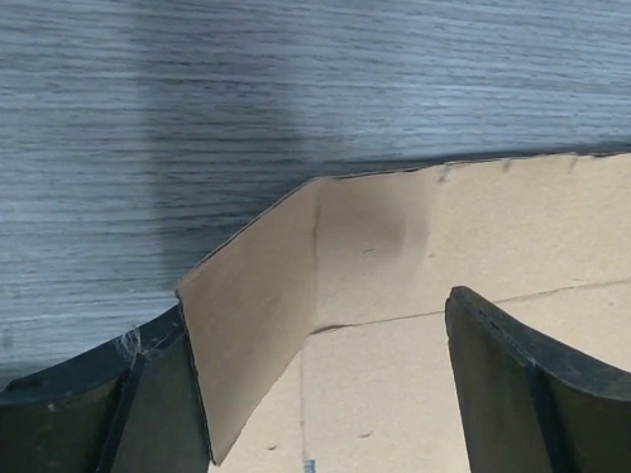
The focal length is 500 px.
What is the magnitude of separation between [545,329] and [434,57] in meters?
0.125

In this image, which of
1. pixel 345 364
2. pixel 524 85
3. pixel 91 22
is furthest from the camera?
pixel 345 364

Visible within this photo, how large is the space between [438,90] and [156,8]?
0.082m

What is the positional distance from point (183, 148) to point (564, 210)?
0.135 meters

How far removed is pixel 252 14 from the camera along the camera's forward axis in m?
0.128

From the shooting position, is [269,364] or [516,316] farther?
[516,316]

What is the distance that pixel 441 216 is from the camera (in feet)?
0.547

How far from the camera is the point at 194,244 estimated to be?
5.94 inches

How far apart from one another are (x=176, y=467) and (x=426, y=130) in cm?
11.4

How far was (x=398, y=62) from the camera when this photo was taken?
14.2 centimetres

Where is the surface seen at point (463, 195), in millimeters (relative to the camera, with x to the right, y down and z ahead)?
(50, -14, 165)

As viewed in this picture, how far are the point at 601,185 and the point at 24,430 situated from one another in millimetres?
189

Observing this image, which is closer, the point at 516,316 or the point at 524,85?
the point at 524,85

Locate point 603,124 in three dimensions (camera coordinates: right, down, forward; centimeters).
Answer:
(10.2, -4.0, 16.8)

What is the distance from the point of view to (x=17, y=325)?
0.148 m

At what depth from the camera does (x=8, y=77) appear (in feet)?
0.398

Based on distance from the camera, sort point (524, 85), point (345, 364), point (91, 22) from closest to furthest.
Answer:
point (91, 22), point (524, 85), point (345, 364)

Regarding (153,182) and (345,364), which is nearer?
(153,182)

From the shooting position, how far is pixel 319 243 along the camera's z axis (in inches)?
6.34

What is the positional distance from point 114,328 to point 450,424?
0.470ft

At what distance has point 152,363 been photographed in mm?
89

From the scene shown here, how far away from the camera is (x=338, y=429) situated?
0.197 m

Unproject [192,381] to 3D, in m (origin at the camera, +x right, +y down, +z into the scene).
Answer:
(-0.027, 0.032, 0.112)
